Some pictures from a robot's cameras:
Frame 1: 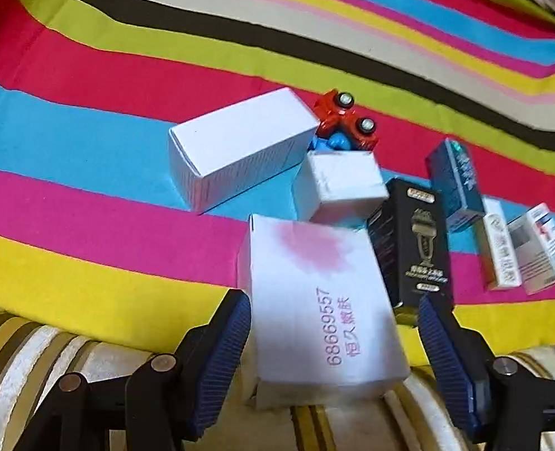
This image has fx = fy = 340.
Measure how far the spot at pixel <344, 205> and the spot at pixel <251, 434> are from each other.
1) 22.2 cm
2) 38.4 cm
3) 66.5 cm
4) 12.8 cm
4) 12.8 cm
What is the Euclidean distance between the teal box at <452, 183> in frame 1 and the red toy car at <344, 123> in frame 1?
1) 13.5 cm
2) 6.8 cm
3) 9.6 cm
3) 9.6 cm
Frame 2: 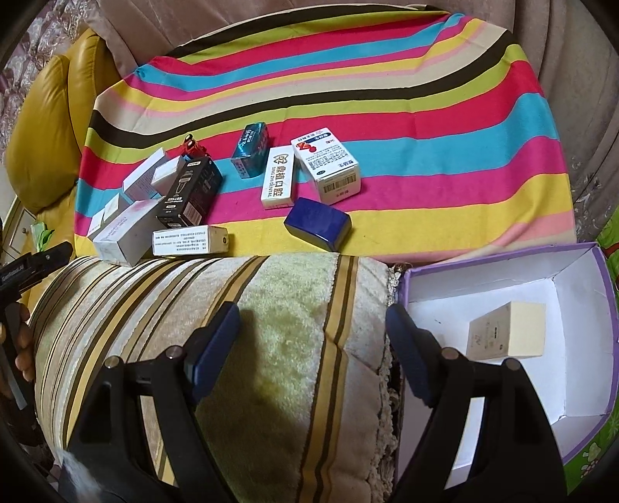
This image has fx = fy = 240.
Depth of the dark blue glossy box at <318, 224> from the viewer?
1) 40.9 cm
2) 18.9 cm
2) 18.9 cm
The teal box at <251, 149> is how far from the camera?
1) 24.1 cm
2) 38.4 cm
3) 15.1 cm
1) 24.1 cm
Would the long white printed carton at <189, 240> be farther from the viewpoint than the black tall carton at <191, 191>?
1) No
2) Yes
1) No
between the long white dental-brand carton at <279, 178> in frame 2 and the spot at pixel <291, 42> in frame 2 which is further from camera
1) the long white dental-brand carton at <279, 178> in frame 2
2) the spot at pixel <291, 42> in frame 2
2) the spot at pixel <291, 42> in frame 2
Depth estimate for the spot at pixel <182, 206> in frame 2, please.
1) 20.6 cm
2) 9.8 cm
1) 20.6 cm
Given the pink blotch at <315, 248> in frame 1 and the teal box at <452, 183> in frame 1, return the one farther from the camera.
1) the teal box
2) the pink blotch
1) the teal box
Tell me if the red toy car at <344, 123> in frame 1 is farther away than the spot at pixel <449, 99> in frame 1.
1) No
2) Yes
1) No
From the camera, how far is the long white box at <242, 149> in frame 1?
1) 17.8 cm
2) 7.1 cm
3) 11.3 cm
1) 17.8 cm
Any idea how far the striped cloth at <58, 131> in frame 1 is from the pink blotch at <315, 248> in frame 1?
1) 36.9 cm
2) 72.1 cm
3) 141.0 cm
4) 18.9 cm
4) 18.9 cm
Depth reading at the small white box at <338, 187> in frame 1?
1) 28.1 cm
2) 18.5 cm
2) 18.5 cm
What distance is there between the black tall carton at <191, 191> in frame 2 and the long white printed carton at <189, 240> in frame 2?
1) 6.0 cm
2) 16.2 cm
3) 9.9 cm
1) 6.0 cm
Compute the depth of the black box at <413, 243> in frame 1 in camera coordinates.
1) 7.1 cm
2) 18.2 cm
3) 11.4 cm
2) 18.2 cm
